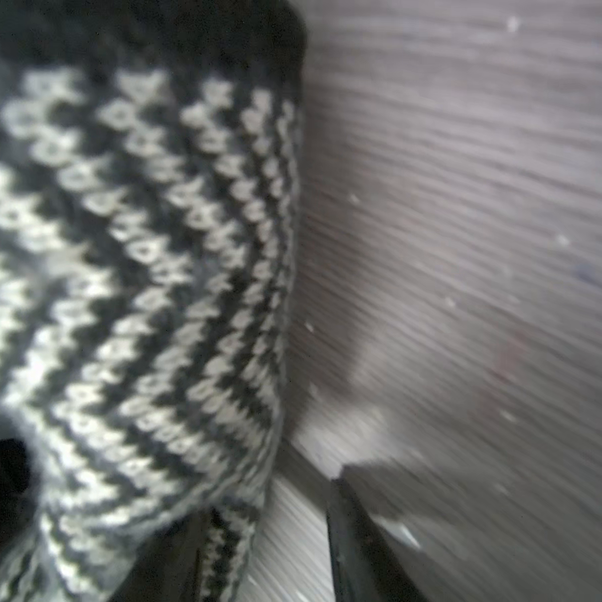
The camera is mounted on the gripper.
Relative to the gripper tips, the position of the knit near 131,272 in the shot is higher.
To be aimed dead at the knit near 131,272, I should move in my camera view up.
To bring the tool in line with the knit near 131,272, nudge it left.
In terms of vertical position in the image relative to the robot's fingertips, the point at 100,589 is further down.
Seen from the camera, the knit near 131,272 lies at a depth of 2.1 inches.
